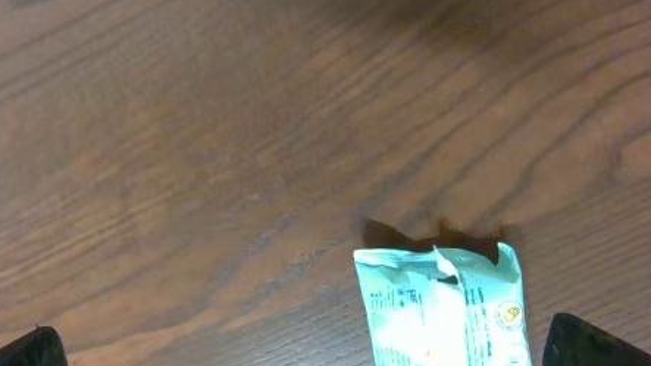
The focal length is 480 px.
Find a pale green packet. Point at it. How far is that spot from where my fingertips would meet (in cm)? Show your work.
Where the fingertips would meet: pixel (293, 364), depth ≈ 9.5 cm
Pale green packet: pixel (443, 299), depth ≈ 22.0 cm
Forward = object depth - fingertip depth = 22.0 - 9.5 = 12.5 cm
Right of the fingertips ≈ 6.9 cm
Down from the fingertips ≈ 1.6 cm
Straight-line distance = √(forward² + right² + down²) = √(12.5² + 6.9² + 1.6²) = 14.4 cm
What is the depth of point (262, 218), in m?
0.270
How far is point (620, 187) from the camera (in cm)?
22.4
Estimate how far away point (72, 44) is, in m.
0.307
